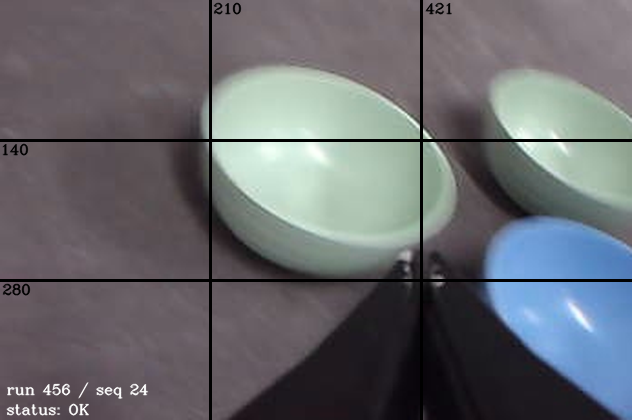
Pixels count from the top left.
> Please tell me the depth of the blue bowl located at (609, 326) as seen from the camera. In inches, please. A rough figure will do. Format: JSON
{"estimate_in": 19}
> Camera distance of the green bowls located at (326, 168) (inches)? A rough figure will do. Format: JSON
{"estimate_in": 19}
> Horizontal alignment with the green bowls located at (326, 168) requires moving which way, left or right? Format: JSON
{"estimate": "left"}
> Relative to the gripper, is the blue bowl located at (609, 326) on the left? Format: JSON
{"estimate": false}
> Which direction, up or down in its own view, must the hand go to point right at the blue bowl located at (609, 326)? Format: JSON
{"estimate": "down"}
